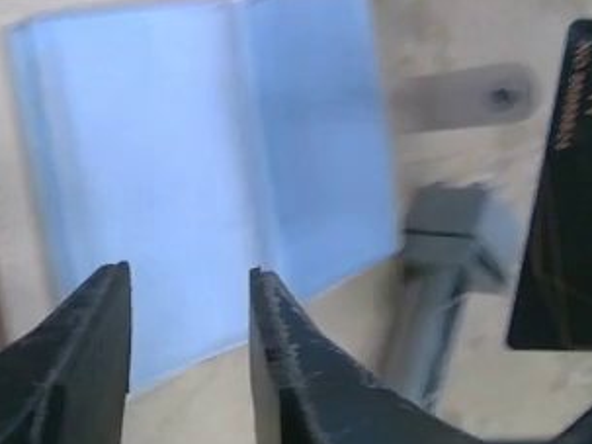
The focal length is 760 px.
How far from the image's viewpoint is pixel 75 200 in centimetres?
18.0

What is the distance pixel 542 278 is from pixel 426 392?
9.7 cm

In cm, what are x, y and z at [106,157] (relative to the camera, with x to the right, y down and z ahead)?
(-4.7, -1.6, 18.4)

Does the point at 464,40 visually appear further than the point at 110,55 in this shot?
Yes

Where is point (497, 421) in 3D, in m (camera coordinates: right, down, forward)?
(0.091, 0.091, 0.367)

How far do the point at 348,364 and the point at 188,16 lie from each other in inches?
5.34

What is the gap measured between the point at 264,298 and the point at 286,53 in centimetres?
12.5

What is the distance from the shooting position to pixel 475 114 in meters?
0.265

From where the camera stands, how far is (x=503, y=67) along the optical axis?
25.7cm

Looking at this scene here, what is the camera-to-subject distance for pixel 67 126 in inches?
6.97

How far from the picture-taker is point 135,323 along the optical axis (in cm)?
19.2

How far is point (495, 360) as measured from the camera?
1.187 ft

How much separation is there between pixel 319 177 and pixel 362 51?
0.049 metres

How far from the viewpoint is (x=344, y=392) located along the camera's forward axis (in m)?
0.088

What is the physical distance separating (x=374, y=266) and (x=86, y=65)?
142 mm

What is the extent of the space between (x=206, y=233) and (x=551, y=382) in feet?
0.878

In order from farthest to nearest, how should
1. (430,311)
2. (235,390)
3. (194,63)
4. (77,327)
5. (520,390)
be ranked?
1. (520,390)
2. (430,311)
3. (235,390)
4. (194,63)
5. (77,327)

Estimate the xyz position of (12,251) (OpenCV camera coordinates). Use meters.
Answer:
(-0.066, 0.007, 0.173)

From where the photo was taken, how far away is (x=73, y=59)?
0.583 ft

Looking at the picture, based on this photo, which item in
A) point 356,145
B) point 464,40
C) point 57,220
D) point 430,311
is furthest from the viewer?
point 464,40

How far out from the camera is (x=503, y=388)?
37.0cm

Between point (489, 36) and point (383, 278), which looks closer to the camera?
point (383, 278)

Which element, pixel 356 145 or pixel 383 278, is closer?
pixel 356 145
